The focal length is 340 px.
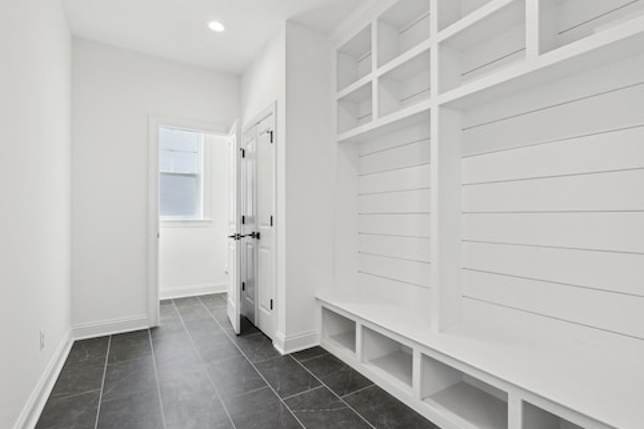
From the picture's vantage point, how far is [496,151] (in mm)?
1904

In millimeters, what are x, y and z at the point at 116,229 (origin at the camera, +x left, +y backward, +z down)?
(2032, -3703, 158)

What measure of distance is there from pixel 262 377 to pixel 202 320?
5.66 ft

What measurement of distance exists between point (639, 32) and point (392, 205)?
1798 millimetres

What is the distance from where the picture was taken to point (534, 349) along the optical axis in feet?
5.26

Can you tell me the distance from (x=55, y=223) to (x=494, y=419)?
329cm

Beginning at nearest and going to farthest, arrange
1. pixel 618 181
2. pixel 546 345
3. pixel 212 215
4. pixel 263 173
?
1. pixel 618 181
2. pixel 546 345
3. pixel 263 173
4. pixel 212 215

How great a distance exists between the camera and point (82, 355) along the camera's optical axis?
10.2 feet

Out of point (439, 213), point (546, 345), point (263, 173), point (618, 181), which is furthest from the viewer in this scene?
point (263, 173)

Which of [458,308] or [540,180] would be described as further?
[458,308]

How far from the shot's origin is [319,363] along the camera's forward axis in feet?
8.82

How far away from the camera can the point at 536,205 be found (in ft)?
5.57

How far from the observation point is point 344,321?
10.3 ft

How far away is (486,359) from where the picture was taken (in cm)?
155

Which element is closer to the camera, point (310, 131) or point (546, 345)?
point (546, 345)

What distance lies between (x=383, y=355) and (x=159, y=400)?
1.53 meters

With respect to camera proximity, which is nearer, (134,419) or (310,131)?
(134,419)

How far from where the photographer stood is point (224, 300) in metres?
4.93

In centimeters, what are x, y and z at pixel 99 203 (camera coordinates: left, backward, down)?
(215, -364, -11)

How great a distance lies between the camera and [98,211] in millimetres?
3628

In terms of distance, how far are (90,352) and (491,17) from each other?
12.9 feet

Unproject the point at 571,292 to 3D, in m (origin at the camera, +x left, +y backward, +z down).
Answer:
(-1.25, -1.54, 0.39)

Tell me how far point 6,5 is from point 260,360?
8.55ft
